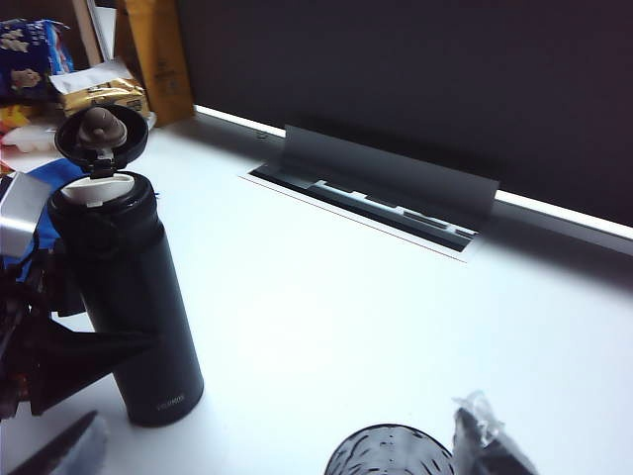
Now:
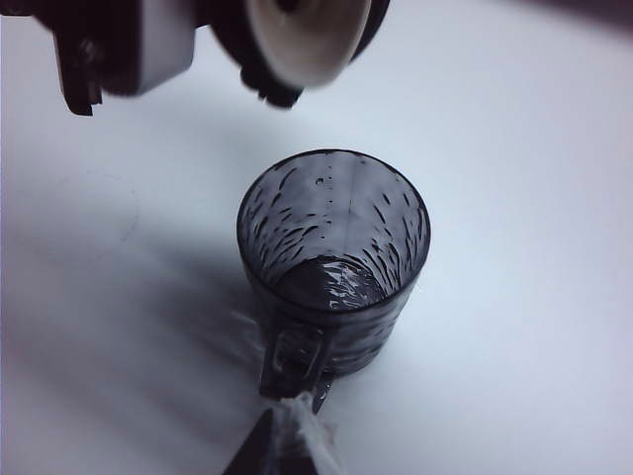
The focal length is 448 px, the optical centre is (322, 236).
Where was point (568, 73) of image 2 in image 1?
[588, 335]
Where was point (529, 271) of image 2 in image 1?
out of view
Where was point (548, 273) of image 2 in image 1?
out of view
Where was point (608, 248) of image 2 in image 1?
out of view
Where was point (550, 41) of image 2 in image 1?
[569, 304]
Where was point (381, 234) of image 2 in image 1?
out of view
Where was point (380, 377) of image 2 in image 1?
out of view
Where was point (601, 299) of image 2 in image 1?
out of view
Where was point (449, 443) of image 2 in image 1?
out of view
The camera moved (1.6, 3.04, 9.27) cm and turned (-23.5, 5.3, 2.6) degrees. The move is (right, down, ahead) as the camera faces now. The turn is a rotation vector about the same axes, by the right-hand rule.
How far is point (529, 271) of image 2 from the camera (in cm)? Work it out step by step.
In image 1: out of view, so can't triangulate
Estimated depth ≈ 27.7 cm
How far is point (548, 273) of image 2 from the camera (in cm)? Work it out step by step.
In image 1: out of view, so can't triangulate
Estimated depth ≈ 27.6 cm
